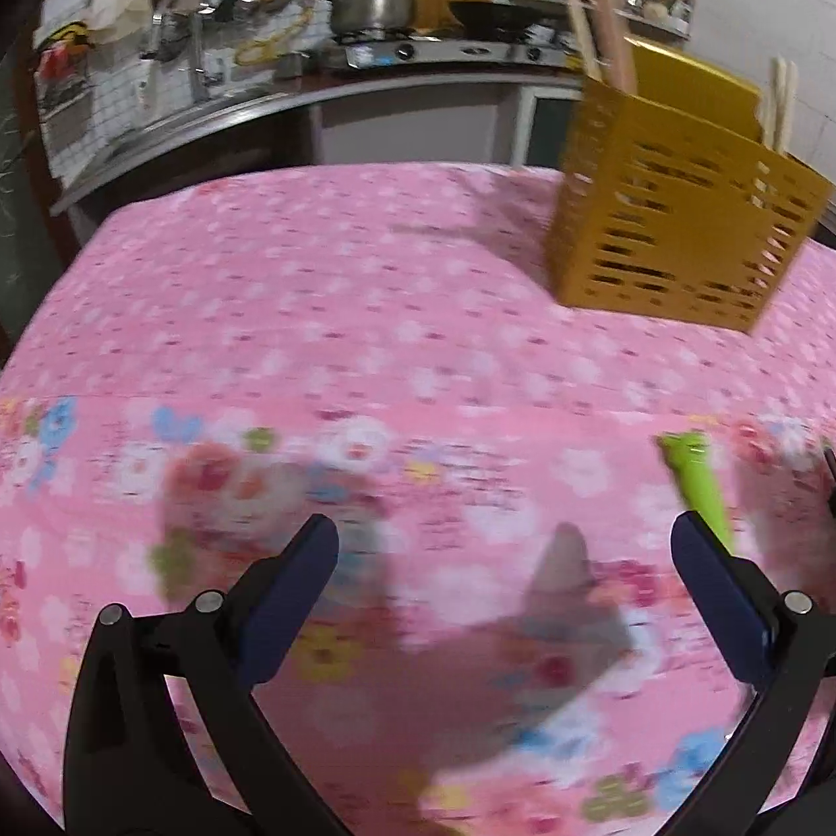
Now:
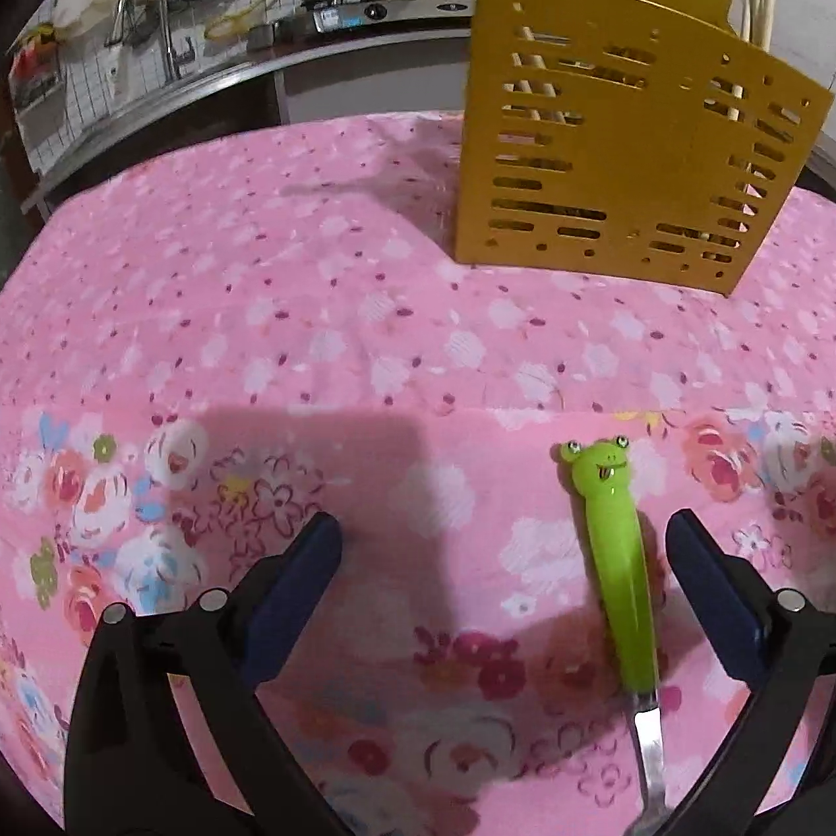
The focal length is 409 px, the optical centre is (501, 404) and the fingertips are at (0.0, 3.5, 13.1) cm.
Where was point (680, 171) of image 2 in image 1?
[724, 245]
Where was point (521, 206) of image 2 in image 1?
[615, 266]
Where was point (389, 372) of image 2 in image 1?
[539, 385]
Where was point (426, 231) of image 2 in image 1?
[533, 277]
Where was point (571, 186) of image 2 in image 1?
[652, 254]
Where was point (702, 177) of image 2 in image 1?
[739, 248]
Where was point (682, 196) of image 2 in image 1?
[724, 262]
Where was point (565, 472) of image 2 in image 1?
[664, 453]
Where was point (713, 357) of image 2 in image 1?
[744, 378]
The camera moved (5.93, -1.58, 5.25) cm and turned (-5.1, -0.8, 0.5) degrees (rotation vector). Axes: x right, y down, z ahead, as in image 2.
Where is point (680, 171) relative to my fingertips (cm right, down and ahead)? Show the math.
In image 1: (724, 245)
Lens distortion: too large to triangulate
Depth by eye ≈ 13.7 cm
Right of the camera ≈ 7.4 cm
Down from the camera ≈ -9.6 cm
From the fingertips = (right, down, depth) - fingertips = (7.4, -9.6, 13.7) - (0.0, 3.5, 13.1) = (7.4, -13.1, 0.6) cm
Would closing now pinch that exact spot? no
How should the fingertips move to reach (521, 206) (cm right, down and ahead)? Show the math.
In image 1: (615, 266)
Lens distortion: too large to triangulate
Depth by eye ≈ 15.7 cm
Right of the camera ≈ 0.8 cm
Down from the camera ≈ -8.3 cm
From the fingertips = (right, down, depth) - fingertips = (0.8, -8.3, 15.7) - (0.0, 3.5, 13.1) = (0.8, -11.8, 2.6) cm
Would closing now pinch that exact spot? no
